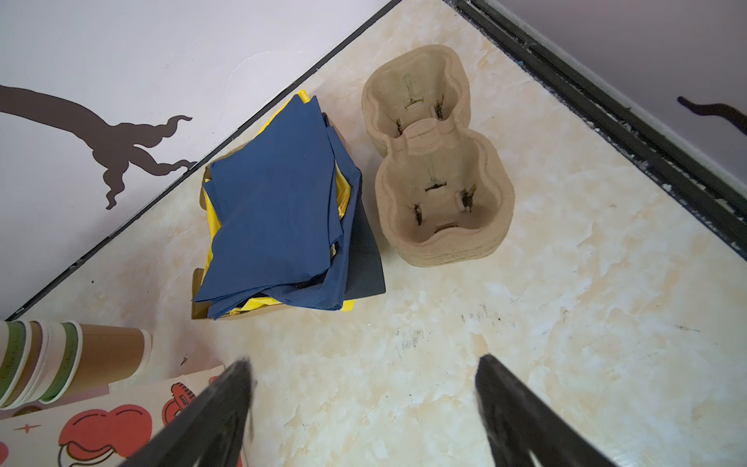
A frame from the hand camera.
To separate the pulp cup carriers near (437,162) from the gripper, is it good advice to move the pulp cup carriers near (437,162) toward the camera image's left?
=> No
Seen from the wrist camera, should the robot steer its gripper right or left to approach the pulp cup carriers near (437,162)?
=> Right
